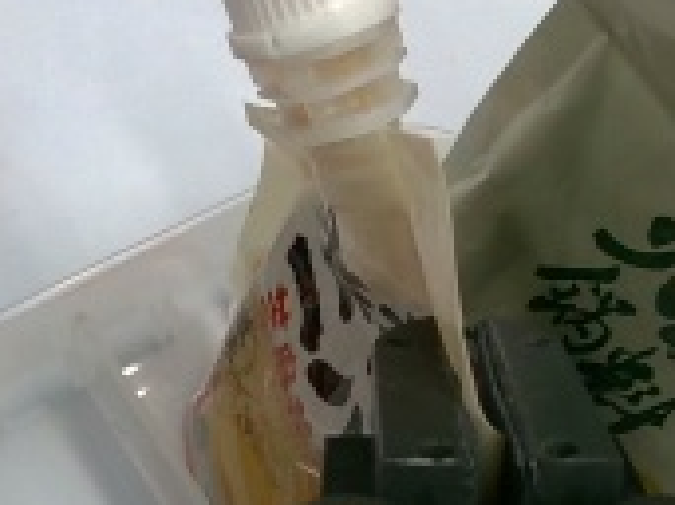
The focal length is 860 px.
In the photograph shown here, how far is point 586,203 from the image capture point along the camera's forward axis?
0.171 meters

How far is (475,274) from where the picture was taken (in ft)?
0.634

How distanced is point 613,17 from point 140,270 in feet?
0.496

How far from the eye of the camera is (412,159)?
95 mm

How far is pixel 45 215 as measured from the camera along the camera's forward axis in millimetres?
243

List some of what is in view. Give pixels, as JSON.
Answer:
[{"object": "spouted pouch", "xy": [313, 325]}]

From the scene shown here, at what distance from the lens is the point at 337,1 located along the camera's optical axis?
90 millimetres

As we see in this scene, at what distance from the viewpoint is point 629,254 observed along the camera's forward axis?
0.169 metres

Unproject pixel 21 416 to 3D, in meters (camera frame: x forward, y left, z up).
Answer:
(0.224, 0.082, -0.043)

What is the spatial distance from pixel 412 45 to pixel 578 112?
144 mm

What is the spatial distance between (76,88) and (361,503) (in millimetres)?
212

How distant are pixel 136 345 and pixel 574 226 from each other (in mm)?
126

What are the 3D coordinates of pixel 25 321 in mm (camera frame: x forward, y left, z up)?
(232, 83, -19)

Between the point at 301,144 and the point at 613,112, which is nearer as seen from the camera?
the point at 301,144

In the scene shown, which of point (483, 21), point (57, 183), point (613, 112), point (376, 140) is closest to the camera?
point (376, 140)

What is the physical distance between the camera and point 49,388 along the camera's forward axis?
228mm

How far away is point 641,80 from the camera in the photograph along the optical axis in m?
0.148

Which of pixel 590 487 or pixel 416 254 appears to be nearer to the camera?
pixel 590 487
